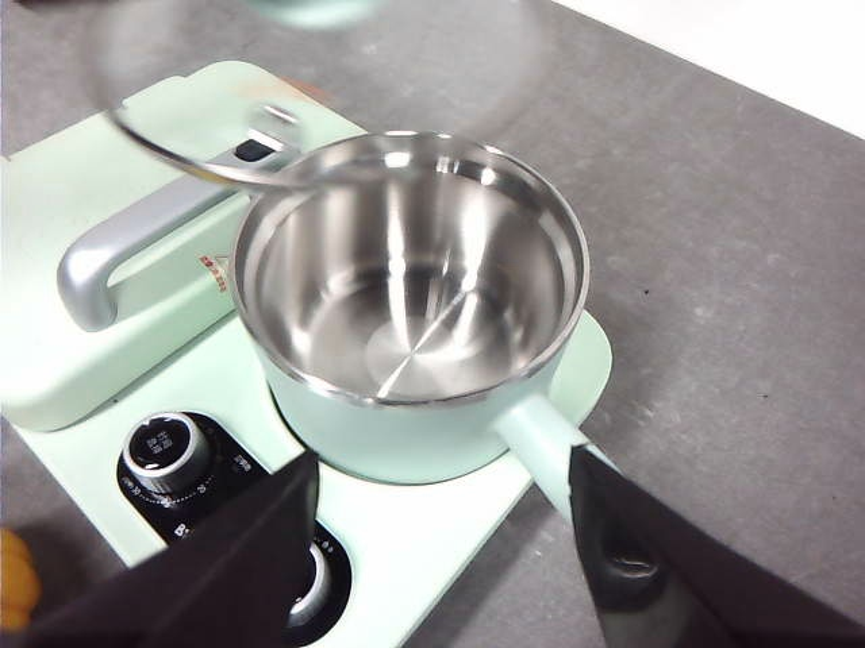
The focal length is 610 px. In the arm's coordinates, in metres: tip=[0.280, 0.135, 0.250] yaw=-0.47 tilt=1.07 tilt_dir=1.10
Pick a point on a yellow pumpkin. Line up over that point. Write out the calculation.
Yellow pumpkin: at (19, 581)
Going straight down, the gripper lands: below the image
Error right in the image ≈ -0.196 m
Error up in the image ≈ 0.033 m
Image right, in the arm's axes = (cos(yaw), sin(yaw)) = (cos(-0.47), sin(-0.47)) = (0.892, -0.453)
Image up, in the arm's axes = (-sin(yaw), cos(yaw)) = (0.453, 0.892)
Move = error right × image right + error up × image up = -0.196 × (0.892, -0.453) + 0.033 × (0.453, 0.892) = (-0.160, 0.118) m
Goal = tip + move = (0.280, 0.135) + (-0.160, 0.118) = (0.120, 0.253) m
Distance to move = √((-0.160)² + 0.118²) = 0.199 m
Lined up to begin with (within 0.02 m)? 0.199 ≥ 0.02, so no
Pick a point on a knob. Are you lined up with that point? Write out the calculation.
Knob: at (166, 451)
Going straight down, the gripper lands: below the image
Error right in the image ≈ -0.124 m
Error up in the image ≈ 0.077 m
Image right, in the arm's axes = (cos(yaw), sin(yaw)) = (cos(-0.47), sin(-0.47)) = (0.892, -0.453)
Image up, in the arm's axes = (-sin(yaw), cos(yaw)) = (0.453, 0.892)
Move = error right × image right + error up × image up = -0.124 × (0.892, -0.453) + 0.077 × (0.453, 0.892) = (-0.076, 0.125) m
Goal = tip + move = (0.280, 0.135) + (-0.076, 0.125) = (0.204, 0.260) m
Distance to move = √((-0.076)² + 0.125²) = 0.146 m
Lined up (within 0.02 m)? 0.146 ≥ 0.02, so no
